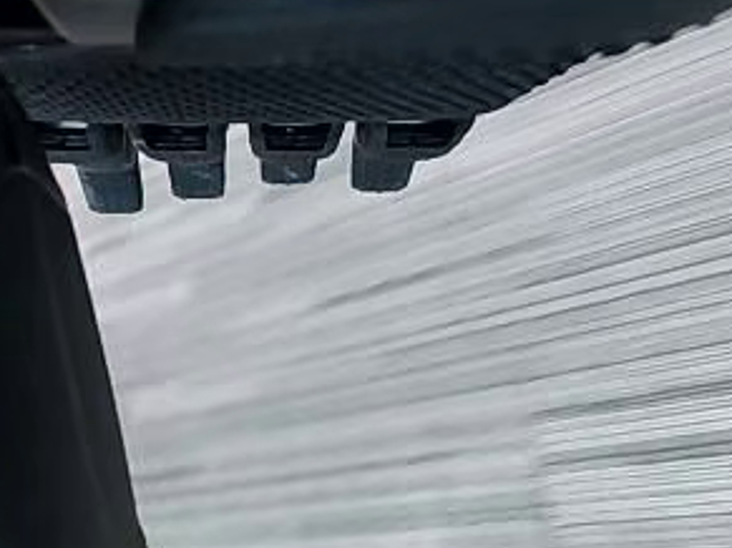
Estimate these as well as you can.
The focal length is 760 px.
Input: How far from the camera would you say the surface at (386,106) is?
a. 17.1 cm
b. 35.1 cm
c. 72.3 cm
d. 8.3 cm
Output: d
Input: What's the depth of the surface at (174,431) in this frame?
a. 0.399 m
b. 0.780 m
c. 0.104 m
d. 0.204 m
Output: b
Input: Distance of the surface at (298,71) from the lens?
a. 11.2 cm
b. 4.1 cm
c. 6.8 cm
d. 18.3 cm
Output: c
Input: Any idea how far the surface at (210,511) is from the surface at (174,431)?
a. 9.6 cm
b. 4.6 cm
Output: a
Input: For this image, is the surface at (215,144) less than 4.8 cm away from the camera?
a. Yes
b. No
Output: b
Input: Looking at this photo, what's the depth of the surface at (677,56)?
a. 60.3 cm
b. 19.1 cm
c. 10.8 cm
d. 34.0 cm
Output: a
